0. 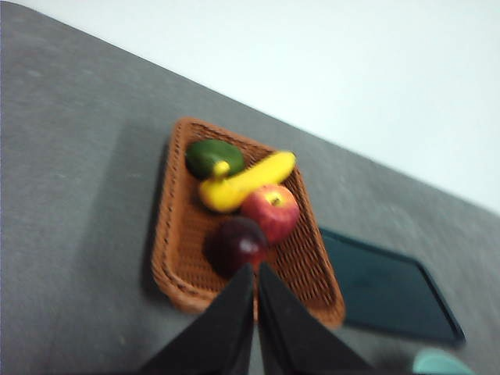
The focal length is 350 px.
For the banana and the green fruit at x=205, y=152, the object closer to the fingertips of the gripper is the banana.
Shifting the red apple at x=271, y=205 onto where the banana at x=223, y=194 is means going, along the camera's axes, 5 cm to the left, 1 cm up and 1 cm back.
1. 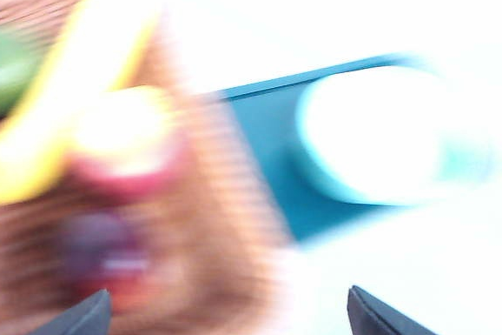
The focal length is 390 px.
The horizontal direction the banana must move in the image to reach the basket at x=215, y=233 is right.
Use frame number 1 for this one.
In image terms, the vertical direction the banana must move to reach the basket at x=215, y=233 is down.
